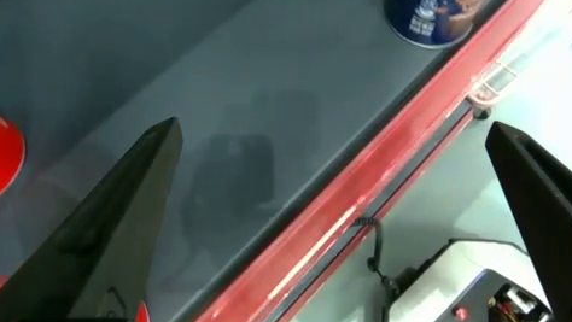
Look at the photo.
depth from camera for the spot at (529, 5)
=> ~12.5 in
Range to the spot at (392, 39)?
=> ~11.6 in
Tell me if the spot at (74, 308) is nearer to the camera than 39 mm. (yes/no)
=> No
